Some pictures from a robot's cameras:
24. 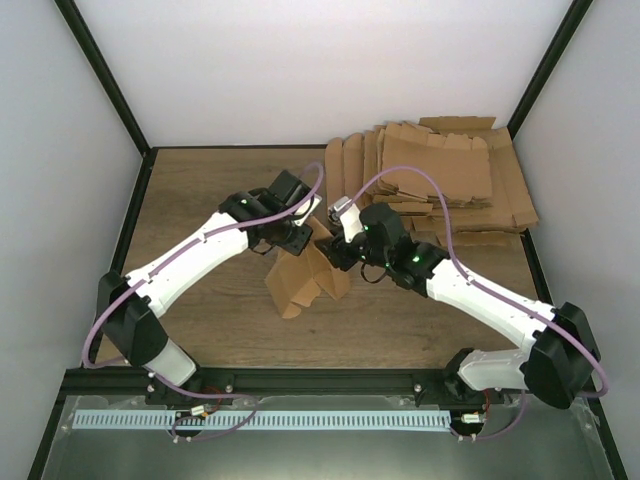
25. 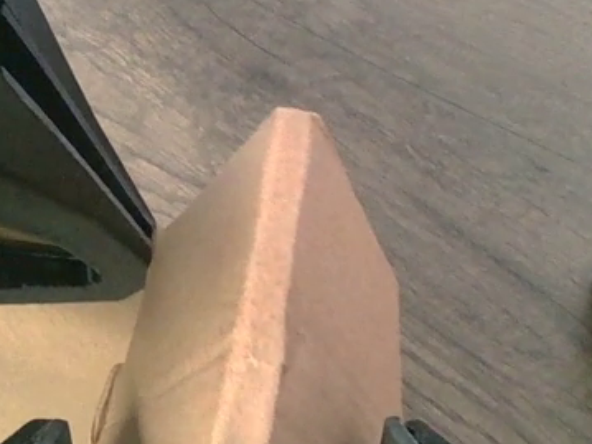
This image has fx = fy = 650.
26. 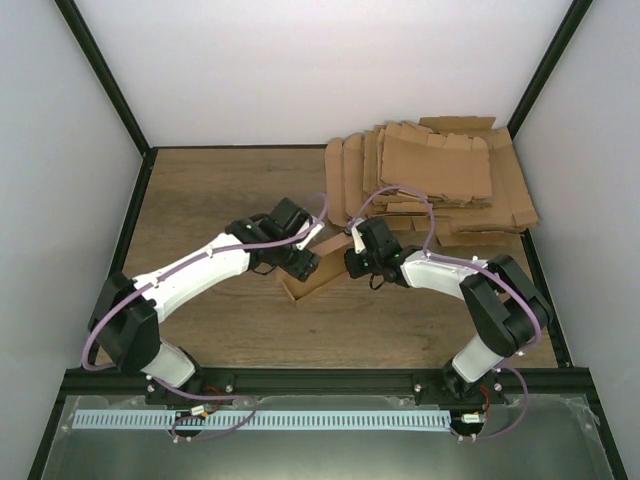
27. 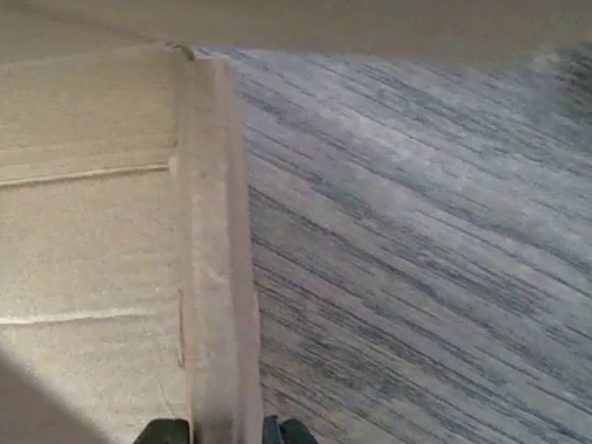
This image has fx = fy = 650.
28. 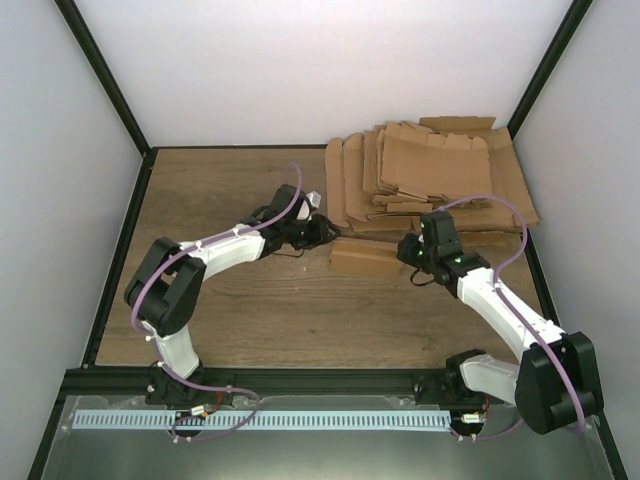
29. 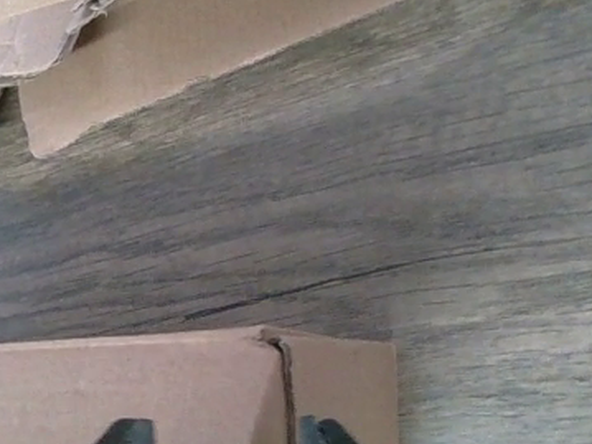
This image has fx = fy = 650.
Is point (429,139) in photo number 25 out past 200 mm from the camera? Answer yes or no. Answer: Yes.
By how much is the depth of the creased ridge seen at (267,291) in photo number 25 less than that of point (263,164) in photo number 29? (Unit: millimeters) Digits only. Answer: 135
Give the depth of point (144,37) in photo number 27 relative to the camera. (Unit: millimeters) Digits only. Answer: 157
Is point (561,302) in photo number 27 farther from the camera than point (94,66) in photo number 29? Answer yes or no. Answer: No.
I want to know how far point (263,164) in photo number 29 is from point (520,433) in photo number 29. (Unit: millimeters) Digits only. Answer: 112
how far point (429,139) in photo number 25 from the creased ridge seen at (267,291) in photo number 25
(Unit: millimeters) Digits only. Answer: 319
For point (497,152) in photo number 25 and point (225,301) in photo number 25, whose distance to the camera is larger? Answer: point (497,152) in photo number 25
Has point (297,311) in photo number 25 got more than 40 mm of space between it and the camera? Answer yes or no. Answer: Yes.
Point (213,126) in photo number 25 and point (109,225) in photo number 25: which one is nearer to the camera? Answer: point (109,225) in photo number 25
